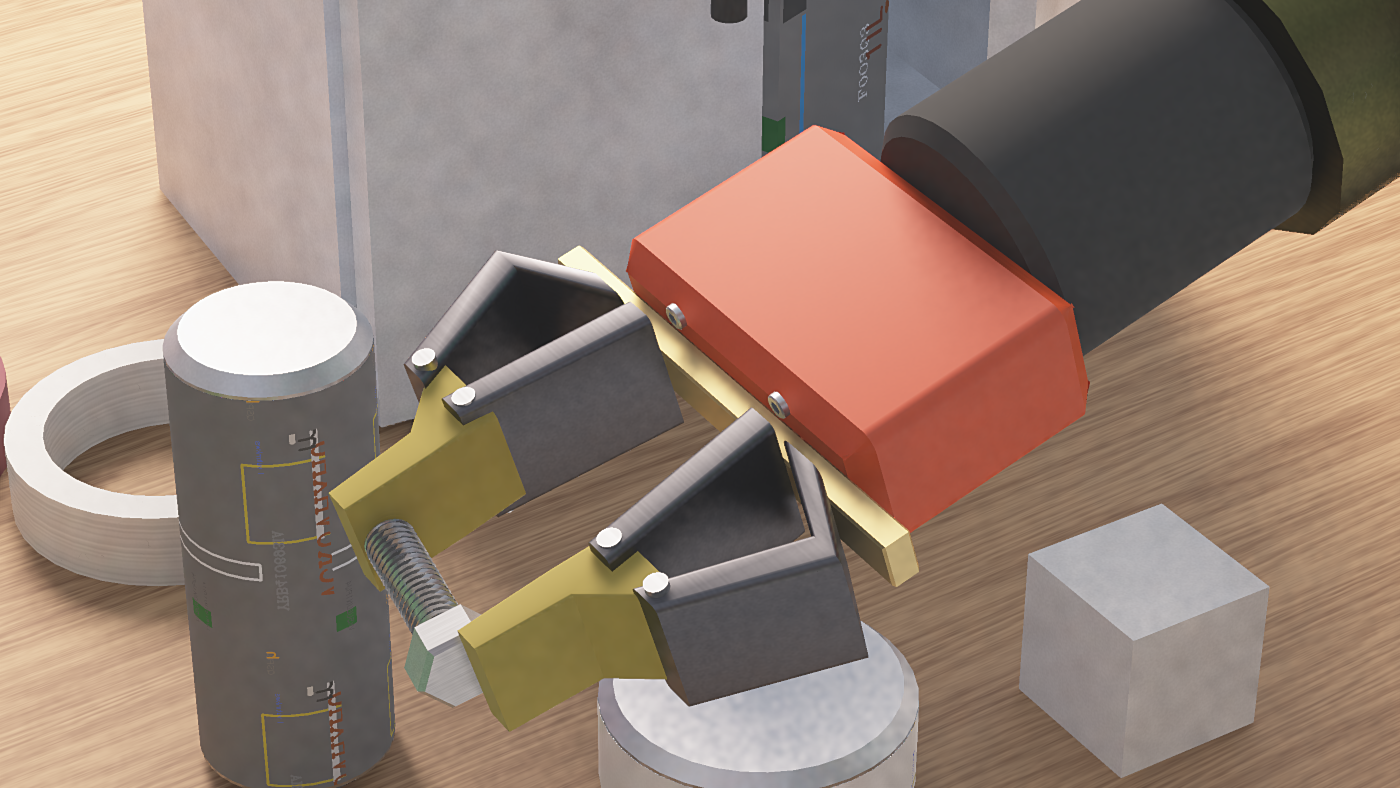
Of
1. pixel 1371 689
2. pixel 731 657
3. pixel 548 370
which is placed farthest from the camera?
pixel 1371 689

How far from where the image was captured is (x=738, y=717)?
0.88 m

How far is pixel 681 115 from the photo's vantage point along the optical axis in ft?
3.46

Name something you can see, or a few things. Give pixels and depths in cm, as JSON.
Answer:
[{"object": "bolt", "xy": [424, 613], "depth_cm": 60.2}, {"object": "can", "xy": [278, 534], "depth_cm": 85.8}]

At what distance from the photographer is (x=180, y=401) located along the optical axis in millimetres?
848

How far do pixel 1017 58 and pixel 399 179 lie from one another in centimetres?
40.6

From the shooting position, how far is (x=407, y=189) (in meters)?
1.02

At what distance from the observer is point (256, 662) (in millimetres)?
881

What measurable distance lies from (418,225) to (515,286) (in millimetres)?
381

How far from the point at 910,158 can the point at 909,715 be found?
11.09 inches

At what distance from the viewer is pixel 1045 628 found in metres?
0.93

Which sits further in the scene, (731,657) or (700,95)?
(700,95)

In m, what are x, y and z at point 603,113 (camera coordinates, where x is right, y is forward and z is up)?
(-0.030, 1.039, 0.086)

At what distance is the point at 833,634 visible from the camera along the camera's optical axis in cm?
58.7

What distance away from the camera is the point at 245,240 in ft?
3.66

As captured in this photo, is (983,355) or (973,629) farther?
(973,629)

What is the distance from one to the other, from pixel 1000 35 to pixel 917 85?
0.796ft

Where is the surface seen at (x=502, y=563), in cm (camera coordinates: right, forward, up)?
(-5.8, 100.1, -5.0)
